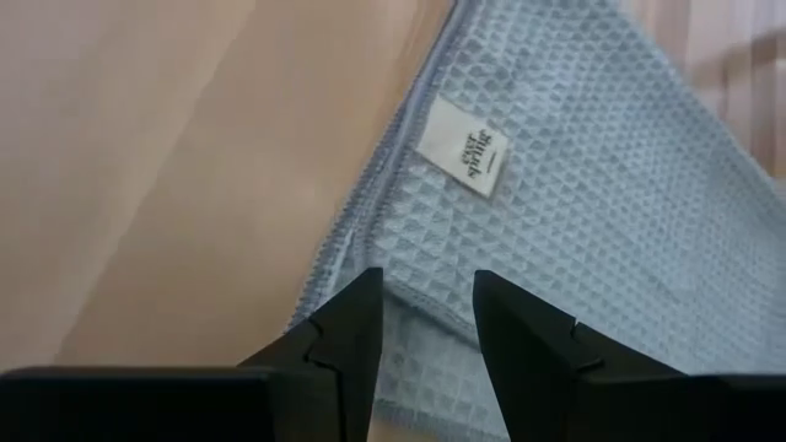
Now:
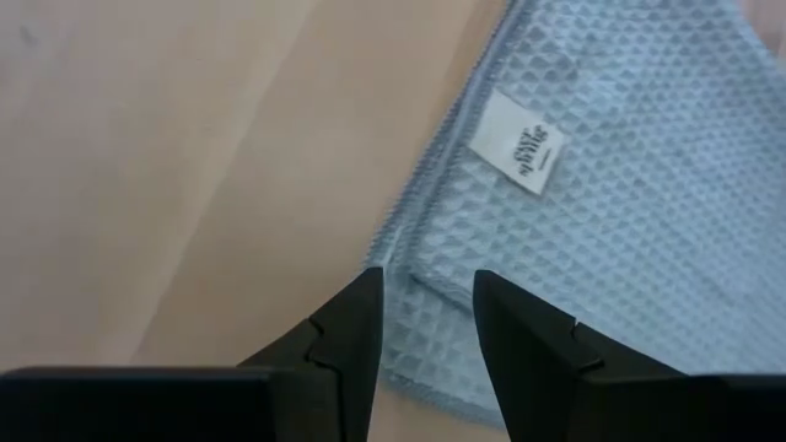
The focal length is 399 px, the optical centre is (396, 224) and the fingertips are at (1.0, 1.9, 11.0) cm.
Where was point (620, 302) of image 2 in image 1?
[578, 303]
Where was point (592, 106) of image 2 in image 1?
[530, 114]
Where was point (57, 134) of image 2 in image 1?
out of view
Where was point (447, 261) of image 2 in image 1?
[403, 265]
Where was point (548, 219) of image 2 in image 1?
[499, 221]
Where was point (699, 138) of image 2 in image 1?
[629, 146]
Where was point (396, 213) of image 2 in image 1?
[345, 216]
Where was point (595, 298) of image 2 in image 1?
[552, 299]
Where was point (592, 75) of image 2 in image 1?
[528, 86]
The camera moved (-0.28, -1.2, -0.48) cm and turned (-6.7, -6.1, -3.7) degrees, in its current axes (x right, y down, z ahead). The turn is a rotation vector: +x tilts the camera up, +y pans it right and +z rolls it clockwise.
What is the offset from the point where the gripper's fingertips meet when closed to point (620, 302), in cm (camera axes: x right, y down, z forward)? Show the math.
In image 1: (578, 303)
Lens distortion: small
With the camera's turn undone = (578, 303) rotated by (6.7, 6.1, 3.7) degrees = (624, 272)
Shift in y = 272 − 302 = -30 px
Pixels from centre = 272 − 224 = 48 px
Depth = (focal length × move down − pixels from centre × move ahead) / shift = (399 × (-1.2) − 48 × (-0.48)) / (-30) = (-478.8 − (-23.04)) / (-30) = -455.76 / (-30) = 15.2 cm
Right of the camera = (x − centre x) × depth / focal length = (620 − 396) × 15.2 / 399 = 8.5 cm
Down from the camera = (y − centre y) × depth / focal length = (302 − 224) × 15.2 / 399 = 3.0 cm
Offset = (right, down, depth) − fingertips = (8.5, 3.0, 15.2) − (1.0, 1.9, 11.0) = (7.5, 1.1, 4.2) cm
Is that point where the fingertips would close? no
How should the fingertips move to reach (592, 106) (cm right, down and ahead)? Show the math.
In image 1: (530, 114)
Lens distortion: small
With the camera's turn undone = (530, 114) rotated by (6.7, 6.1, 3.7) degrees = (595, 67)
Shift in y = 67 − 106 = -39 px
Pixels from centre = 67 − 224 = -157 px
Depth = (focal length × move down − pixels from centre × move ahead) / shift = (399 × (-1.2) − (-157) × (-0.48)) / (-39) = (-478.8 − 75.36) / (-39) = -554.16 / (-39) = 14.2 cm
Right of the camera = (x − centre x) × depth / focal length = (592 − 396) × 14.2 / 399 = 7.0 cm
Down from the camera = (y − centre y) × depth / focal length = (106 − 224) × 14.2 / 399 = -4.2 cm
Offset = (right, down, depth) − fingertips = (7.0, -4.2, 14.2) − (1.0, 1.9, 11.0) = (6.0, -6.1, 3.2) cm
Is that point where the fingertips would close? no
